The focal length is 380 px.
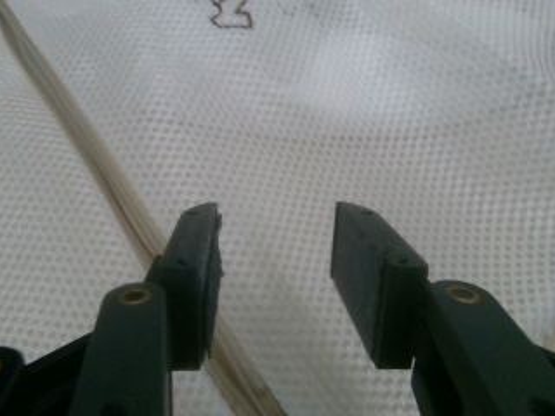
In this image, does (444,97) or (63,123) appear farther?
(444,97)

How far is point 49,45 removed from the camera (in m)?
0.216

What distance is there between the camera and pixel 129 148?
18.4cm

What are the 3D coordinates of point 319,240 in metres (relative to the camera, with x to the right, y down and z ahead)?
(0.019, 0.015, 0.175)

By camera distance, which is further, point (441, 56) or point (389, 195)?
point (441, 56)

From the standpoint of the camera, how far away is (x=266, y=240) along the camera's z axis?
0.560 ft

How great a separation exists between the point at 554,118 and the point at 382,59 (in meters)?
0.090

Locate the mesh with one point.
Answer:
[398, 130]

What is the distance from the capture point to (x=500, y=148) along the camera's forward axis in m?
0.199

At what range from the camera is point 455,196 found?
193 millimetres

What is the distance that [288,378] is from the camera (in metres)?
0.146

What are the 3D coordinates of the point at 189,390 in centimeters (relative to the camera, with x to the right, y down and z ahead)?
(-3.4, 7.0, 14.1)

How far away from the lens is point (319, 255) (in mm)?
170

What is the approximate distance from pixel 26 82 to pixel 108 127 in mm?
70

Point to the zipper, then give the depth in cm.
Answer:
(91, 165), 18.1 cm

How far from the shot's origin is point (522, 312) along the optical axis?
0.531 ft

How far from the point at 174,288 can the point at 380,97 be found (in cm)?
18.2

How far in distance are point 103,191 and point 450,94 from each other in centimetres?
19.2

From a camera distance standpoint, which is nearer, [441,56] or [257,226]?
[257,226]
